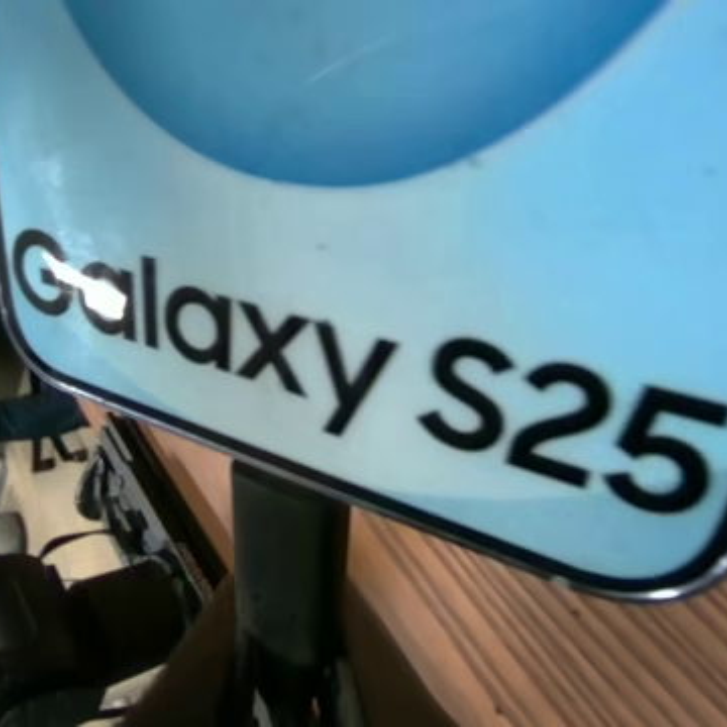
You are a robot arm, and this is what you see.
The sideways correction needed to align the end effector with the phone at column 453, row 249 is 0.4 inches right.
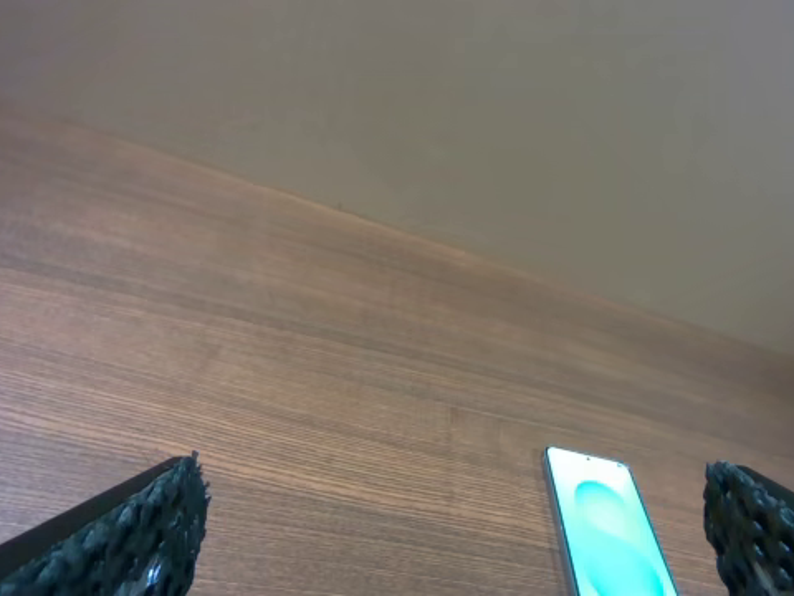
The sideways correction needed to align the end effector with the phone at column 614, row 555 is 3.6 inches right.
